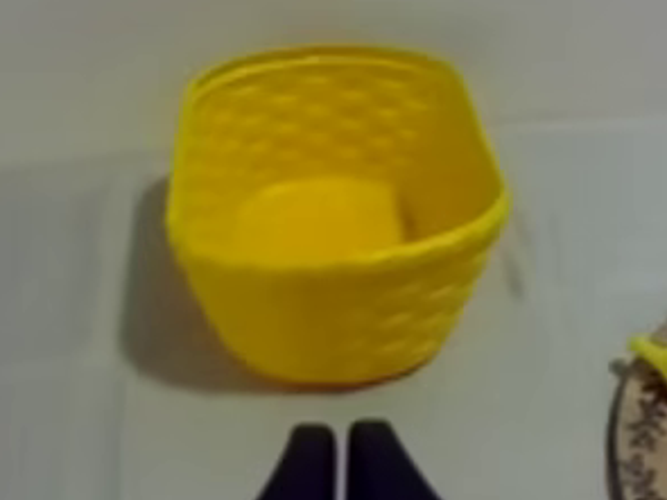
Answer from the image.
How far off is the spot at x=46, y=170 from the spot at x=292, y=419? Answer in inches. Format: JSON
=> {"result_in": 13.6}
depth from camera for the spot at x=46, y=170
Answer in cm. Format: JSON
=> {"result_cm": 71.7}
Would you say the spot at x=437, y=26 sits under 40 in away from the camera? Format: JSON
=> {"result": true}
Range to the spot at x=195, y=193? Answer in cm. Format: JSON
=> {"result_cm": 55.3}
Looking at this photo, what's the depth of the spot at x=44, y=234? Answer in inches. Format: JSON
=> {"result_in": 25.6}
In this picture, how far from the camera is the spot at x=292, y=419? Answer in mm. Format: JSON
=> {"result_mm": 512}
